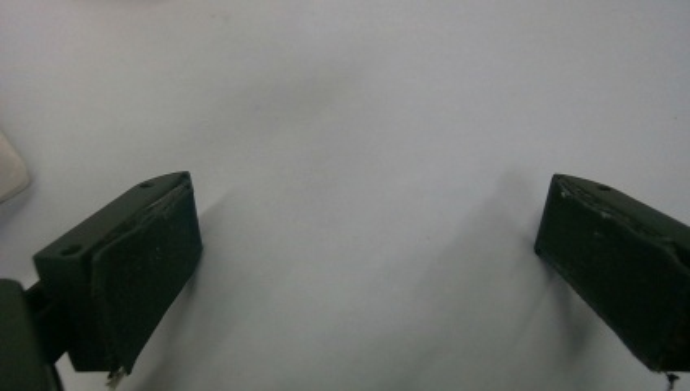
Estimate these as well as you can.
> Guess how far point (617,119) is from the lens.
approx. 11.8 cm
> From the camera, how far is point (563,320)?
approx. 9.1 cm
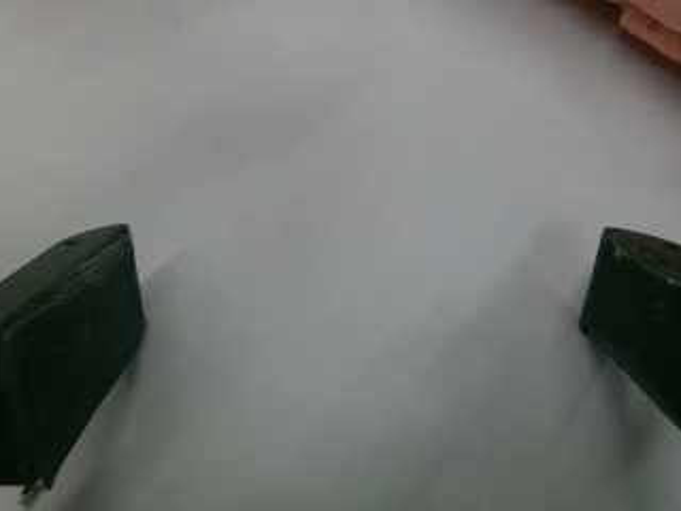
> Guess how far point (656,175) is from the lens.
approx. 11.7 cm
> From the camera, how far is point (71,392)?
approx. 6.5 cm
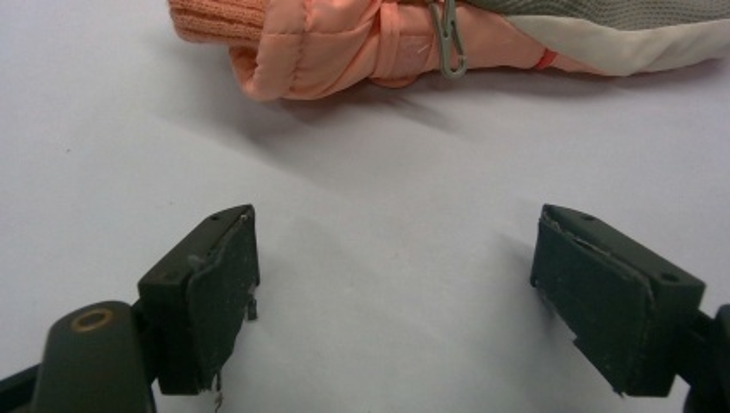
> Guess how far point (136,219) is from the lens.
approx. 11.9 cm
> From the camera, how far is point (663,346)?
approx. 6.1 cm
